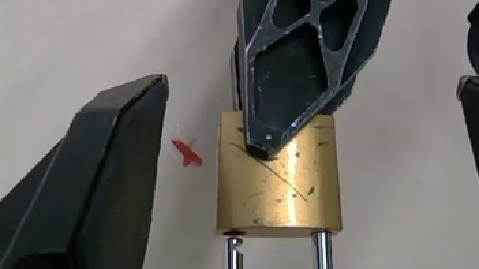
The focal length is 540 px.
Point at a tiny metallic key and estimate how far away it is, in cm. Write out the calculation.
Location: (283, 195)
Edges: (227, 243), (329, 243)
Size in pixels = 329 - 227 = 102 px
Actual size ≈ 1.8 cm
Depth = focal length · actual size / size in pixels = 540 · 1.8 / 102 = 9.5 cm
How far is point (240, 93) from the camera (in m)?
0.10
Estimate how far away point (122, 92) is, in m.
0.10
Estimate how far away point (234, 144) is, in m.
0.09
